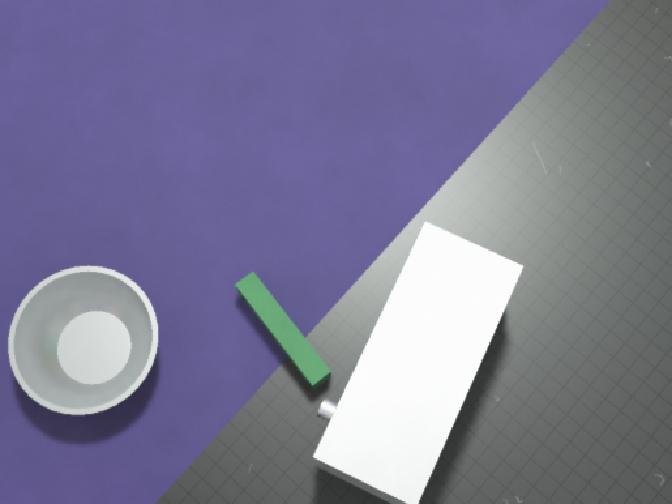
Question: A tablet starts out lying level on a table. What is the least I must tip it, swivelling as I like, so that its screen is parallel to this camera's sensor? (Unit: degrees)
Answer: 14

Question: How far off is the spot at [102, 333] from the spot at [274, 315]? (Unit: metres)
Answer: 0.102

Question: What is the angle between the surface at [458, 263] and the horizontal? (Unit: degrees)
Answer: 0

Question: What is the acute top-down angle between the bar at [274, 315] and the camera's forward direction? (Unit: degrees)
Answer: 34

